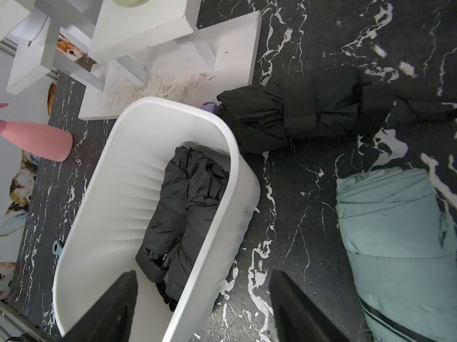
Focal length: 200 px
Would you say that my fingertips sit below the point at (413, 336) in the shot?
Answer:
no
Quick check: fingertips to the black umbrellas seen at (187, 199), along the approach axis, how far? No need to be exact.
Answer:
roughly 139 millimetres
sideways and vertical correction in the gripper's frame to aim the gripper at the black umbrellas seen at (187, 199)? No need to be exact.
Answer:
left by 22 millimetres, down by 50 millimetres
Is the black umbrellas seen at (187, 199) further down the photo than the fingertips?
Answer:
no
